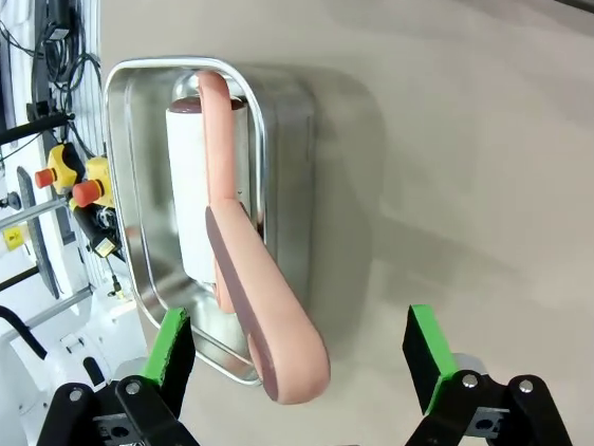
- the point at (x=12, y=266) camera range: 1129 millimetres
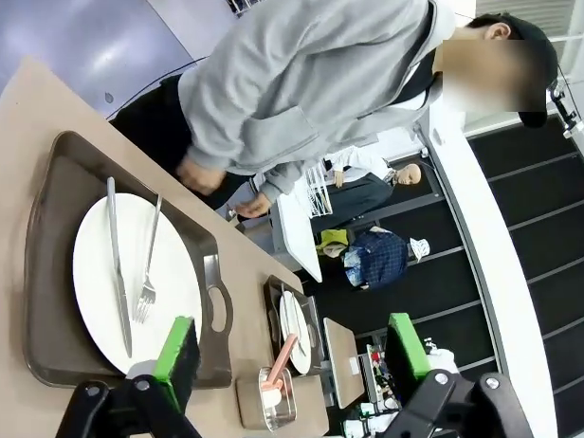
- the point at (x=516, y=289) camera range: 3175 millimetres
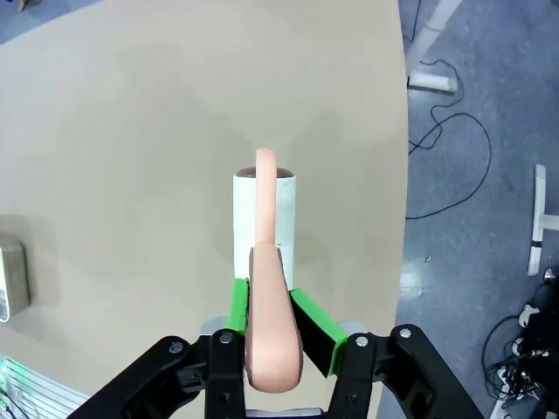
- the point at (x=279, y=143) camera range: 320 millimetres
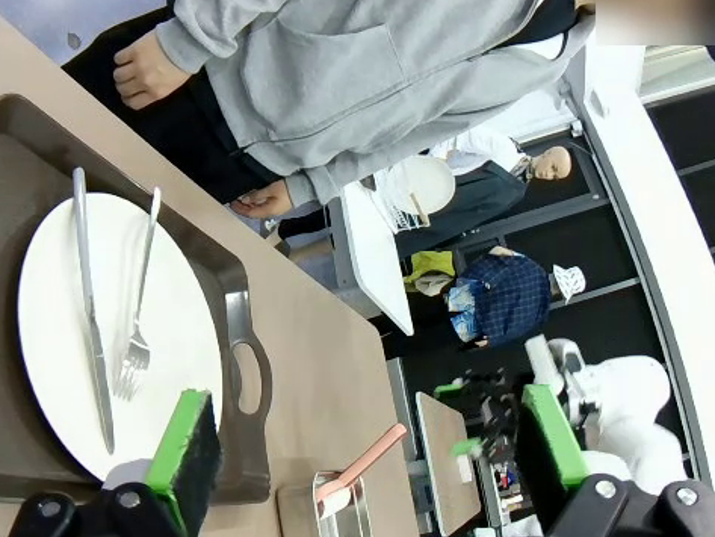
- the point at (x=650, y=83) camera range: 3791 millimetres
